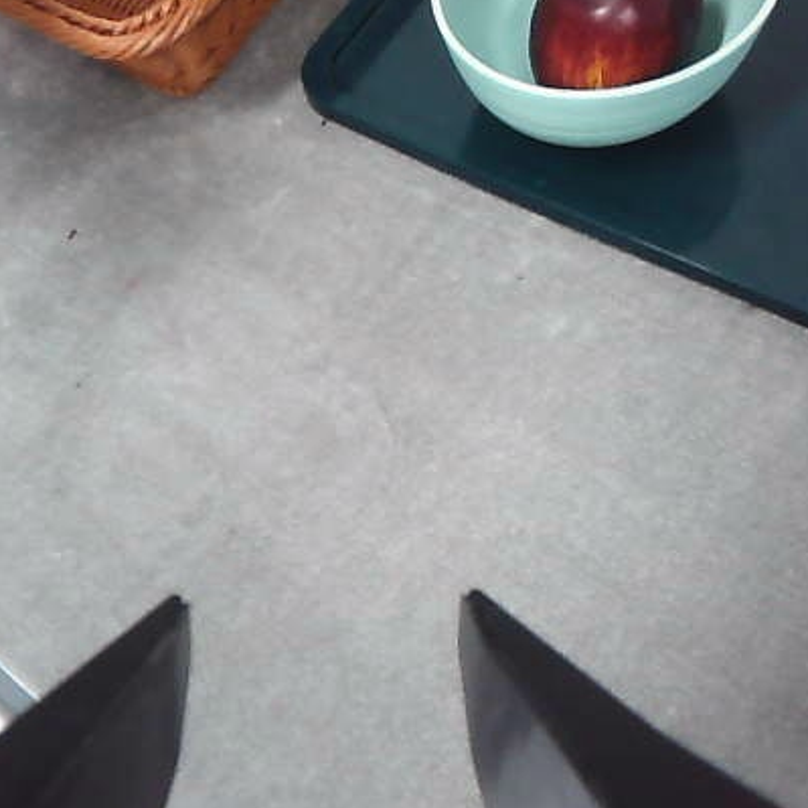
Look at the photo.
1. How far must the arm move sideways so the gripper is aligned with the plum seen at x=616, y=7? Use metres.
right 0.10
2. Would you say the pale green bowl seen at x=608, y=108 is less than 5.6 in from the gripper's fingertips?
Nope.
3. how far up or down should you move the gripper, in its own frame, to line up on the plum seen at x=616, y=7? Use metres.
up 0.09
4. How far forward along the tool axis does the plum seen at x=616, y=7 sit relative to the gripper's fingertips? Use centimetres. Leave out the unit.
24
